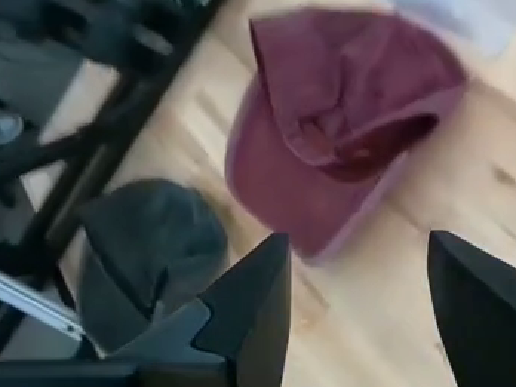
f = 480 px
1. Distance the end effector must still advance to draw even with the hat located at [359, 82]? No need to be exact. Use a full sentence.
The approach depth from the fingertips to the hat located at [359, 82] is about 31 centimetres.
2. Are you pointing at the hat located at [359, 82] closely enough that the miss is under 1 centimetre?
no
